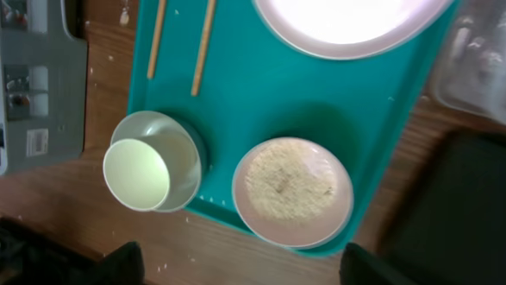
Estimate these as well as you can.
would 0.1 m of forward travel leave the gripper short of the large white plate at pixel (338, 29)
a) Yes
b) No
a
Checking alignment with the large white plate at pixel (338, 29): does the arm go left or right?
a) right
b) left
a
